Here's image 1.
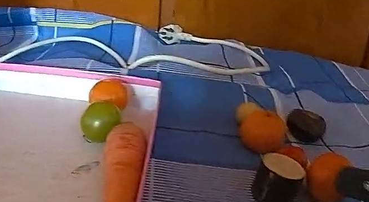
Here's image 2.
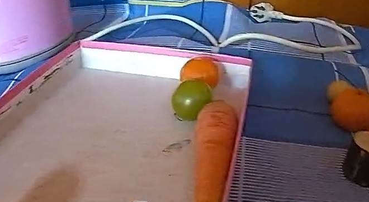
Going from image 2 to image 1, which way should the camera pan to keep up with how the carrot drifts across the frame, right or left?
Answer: Left
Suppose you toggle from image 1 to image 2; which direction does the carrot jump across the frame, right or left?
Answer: Right
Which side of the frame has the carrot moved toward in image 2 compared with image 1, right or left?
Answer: Right
